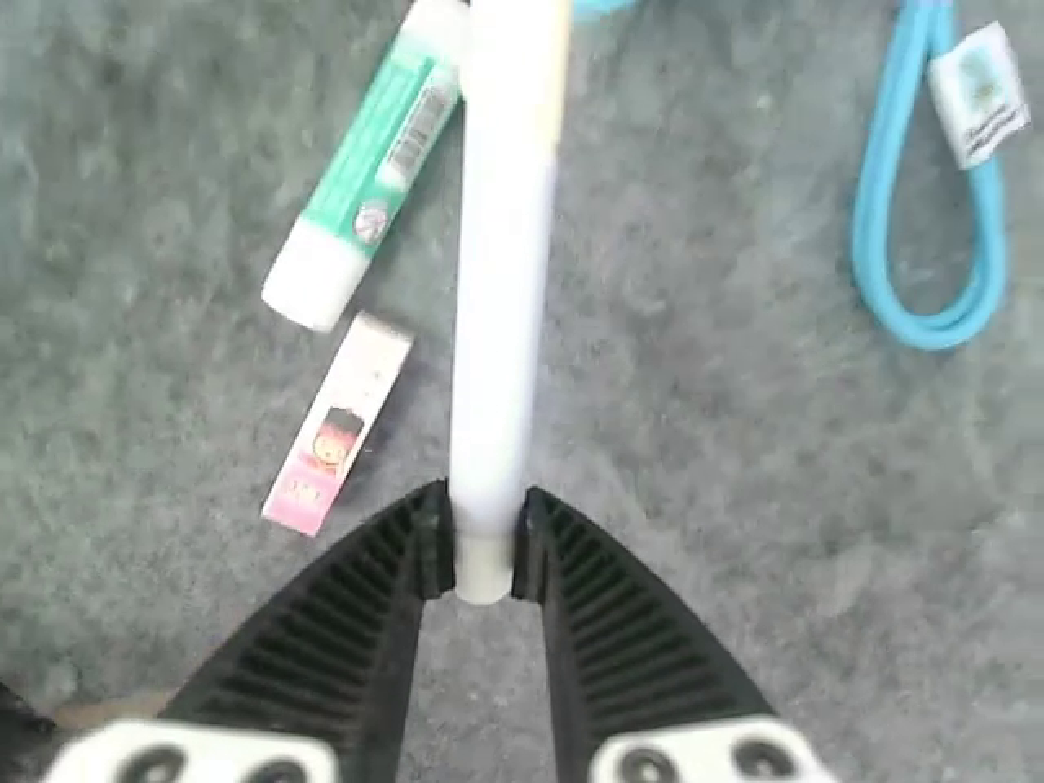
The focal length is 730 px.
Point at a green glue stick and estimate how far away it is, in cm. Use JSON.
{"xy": [335, 237], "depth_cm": 17.7}
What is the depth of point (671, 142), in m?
0.195
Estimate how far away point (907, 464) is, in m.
0.225
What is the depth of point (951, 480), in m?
0.228
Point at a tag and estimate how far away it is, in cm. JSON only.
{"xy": [976, 85], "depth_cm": 19.9}
